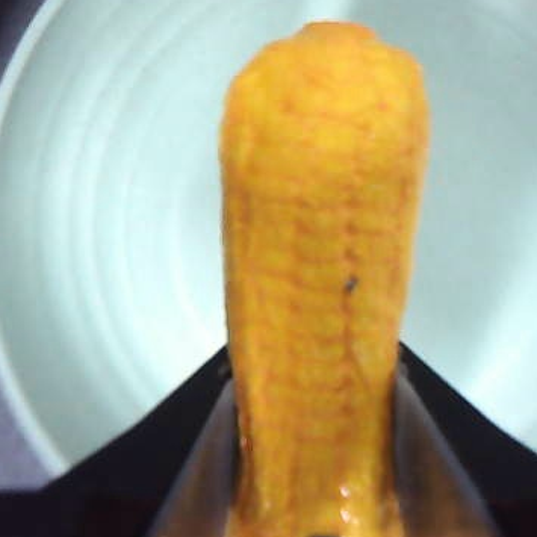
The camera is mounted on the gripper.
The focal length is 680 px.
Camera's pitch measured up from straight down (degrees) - 15 degrees
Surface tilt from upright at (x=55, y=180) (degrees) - 49 degrees
